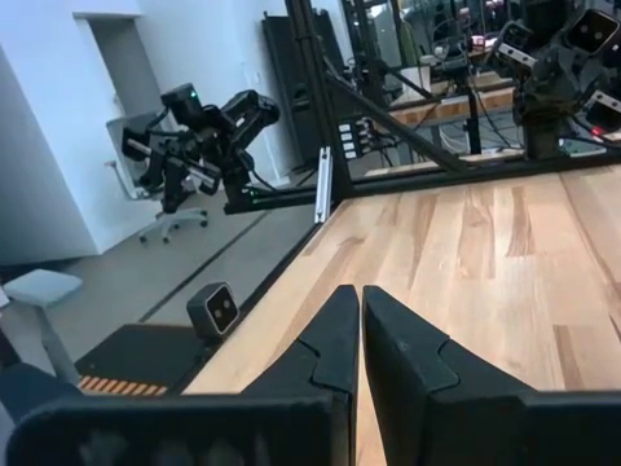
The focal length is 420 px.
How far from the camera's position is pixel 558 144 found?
0.665 metres

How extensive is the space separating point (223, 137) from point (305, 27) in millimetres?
277

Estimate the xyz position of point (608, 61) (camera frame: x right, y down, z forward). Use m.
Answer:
(0.354, -0.203, 0.477)

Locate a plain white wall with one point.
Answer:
(27,117)

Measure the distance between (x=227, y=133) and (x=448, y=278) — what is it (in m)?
0.573

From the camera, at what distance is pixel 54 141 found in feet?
11.887

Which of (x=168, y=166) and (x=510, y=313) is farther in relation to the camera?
(x=168, y=166)

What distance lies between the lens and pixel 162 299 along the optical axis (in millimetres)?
2737

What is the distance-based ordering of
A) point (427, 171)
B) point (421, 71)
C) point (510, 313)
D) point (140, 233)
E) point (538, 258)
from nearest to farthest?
point (510, 313) < point (538, 258) < point (427, 171) < point (421, 71) < point (140, 233)

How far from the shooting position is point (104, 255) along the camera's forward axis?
3958 mm

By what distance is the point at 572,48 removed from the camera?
19.06 inches

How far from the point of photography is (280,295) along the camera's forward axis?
53.0 centimetres

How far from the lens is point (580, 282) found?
0.391m

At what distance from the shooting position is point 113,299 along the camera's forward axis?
9.662ft

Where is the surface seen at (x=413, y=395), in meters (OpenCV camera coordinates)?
(0.016, 0.025, 0.065)

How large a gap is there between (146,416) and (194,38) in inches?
194.23

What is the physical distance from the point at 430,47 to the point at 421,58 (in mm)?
72

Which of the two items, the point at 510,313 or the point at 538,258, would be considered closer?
the point at 510,313
